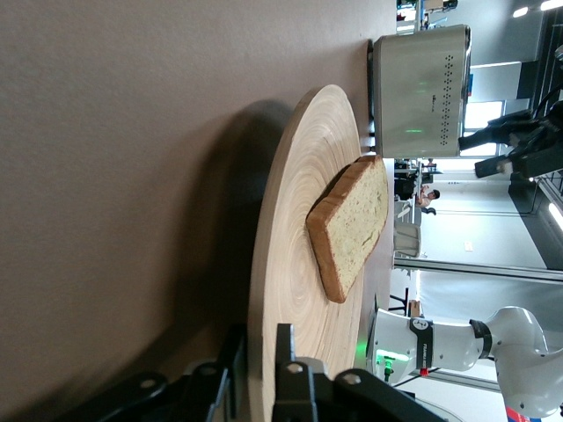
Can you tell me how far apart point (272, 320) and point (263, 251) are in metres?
0.08

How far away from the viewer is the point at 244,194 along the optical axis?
22.6cm

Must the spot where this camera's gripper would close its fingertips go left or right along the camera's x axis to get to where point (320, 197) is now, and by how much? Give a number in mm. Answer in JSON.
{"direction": "right", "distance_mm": 45}

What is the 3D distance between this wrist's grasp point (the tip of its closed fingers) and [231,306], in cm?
5.6

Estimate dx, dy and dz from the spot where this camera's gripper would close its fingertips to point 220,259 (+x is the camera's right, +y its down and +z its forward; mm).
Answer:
(-27, -36, 37)

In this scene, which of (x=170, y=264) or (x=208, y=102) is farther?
(x=208, y=102)

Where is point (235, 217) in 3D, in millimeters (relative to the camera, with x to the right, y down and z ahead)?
(-31, 2, 216)

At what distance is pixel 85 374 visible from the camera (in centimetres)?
12.1

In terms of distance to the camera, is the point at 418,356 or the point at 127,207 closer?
the point at 127,207

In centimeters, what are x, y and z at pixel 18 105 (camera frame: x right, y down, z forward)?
(-7.8, -3.2, 9.8)

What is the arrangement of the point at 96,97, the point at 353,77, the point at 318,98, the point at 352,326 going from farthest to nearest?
the point at 353,77 > the point at 352,326 > the point at 318,98 > the point at 96,97

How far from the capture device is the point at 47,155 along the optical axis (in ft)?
0.35

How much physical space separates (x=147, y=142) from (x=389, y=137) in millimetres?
639

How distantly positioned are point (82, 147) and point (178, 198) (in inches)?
2.11

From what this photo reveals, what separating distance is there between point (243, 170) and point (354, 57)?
1.383 ft

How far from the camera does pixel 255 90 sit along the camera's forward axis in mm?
235

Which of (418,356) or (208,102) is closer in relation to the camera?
(208,102)

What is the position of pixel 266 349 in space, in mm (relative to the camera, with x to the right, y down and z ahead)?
(-9, 63, 160)

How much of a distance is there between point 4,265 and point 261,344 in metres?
0.10

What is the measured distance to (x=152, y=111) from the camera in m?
0.15

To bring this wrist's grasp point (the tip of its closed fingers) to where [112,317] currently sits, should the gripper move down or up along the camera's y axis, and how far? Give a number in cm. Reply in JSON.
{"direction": "up", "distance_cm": 2.2}

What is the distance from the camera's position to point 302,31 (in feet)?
1.05

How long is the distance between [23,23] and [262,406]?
16.4cm

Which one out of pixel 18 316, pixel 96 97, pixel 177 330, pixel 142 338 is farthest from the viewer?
pixel 177 330

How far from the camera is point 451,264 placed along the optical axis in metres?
1.46

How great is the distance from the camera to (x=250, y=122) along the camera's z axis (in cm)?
23.0

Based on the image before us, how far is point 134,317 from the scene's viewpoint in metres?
0.14
